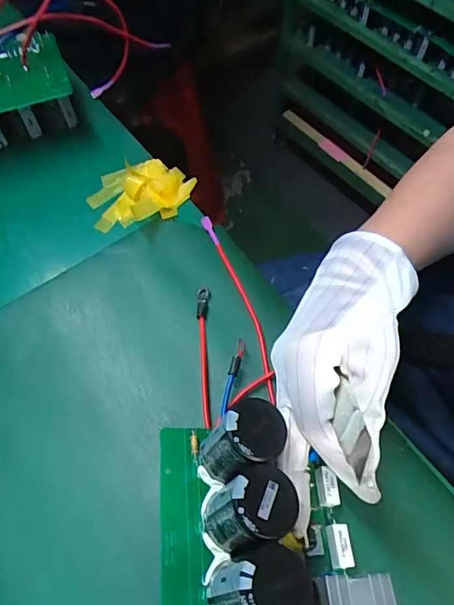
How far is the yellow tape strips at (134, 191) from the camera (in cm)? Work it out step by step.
Edge pixels: (88, 205), (196, 180)
True size ≈ 10.3 cm
Size in the image = √((196 - 88)² + (205 - 180)²) = 111 px
Focal length ≈ 450 px
Distance from the camera = focal length · true size / size in the image = 450 · 10.3 / 111 = 41.8 cm
